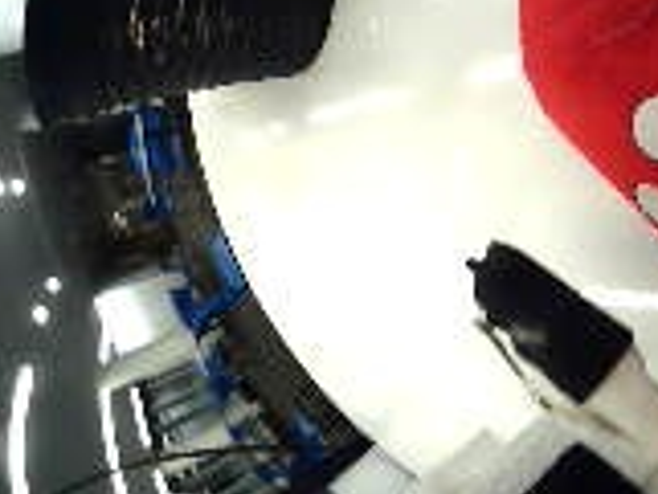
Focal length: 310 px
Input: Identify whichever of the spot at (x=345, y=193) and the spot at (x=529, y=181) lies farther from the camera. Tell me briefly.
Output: The more distant is the spot at (x=345, y=193).
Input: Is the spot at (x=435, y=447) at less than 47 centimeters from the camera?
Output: Yes.
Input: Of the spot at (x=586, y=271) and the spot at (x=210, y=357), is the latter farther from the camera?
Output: Yes.
